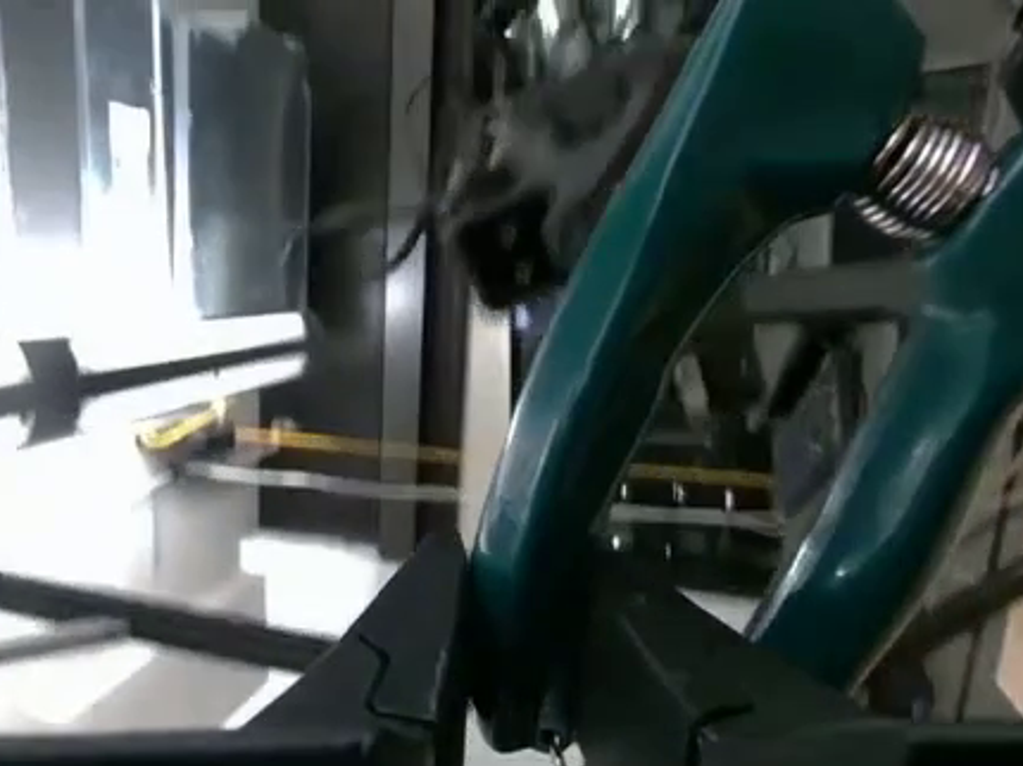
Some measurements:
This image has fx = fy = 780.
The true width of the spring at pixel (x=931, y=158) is 11 mm.
